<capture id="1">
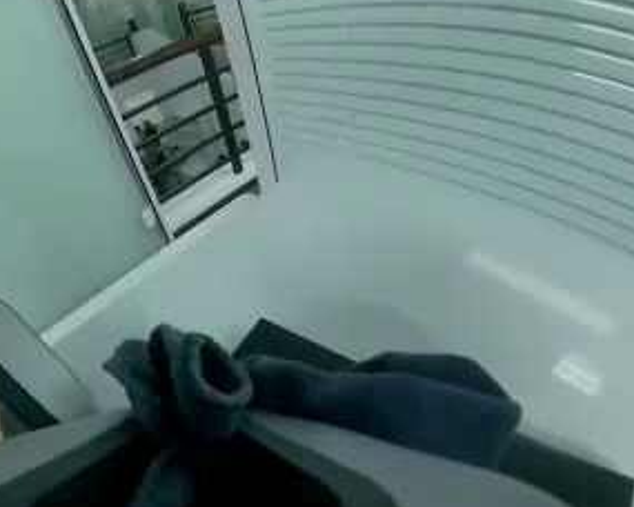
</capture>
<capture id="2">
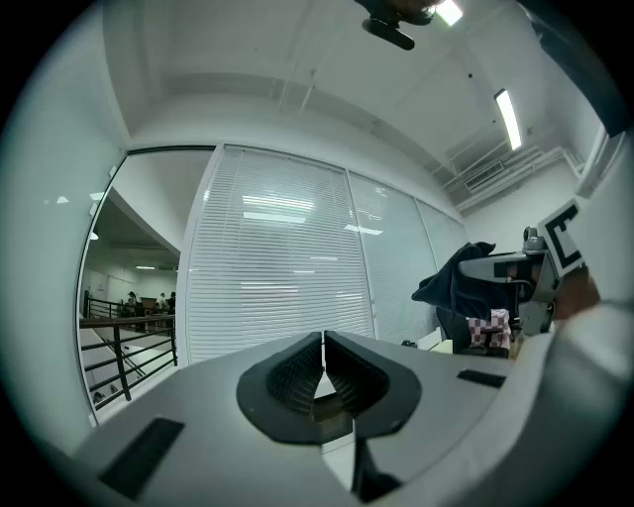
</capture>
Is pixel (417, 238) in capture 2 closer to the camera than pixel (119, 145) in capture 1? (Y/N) N
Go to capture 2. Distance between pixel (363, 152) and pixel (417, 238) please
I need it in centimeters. 113.7 cm
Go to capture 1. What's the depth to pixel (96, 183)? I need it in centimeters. 110.4 cm
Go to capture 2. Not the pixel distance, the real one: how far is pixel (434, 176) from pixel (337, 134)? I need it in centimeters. 213.4 cm
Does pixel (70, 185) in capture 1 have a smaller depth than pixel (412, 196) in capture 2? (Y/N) Y
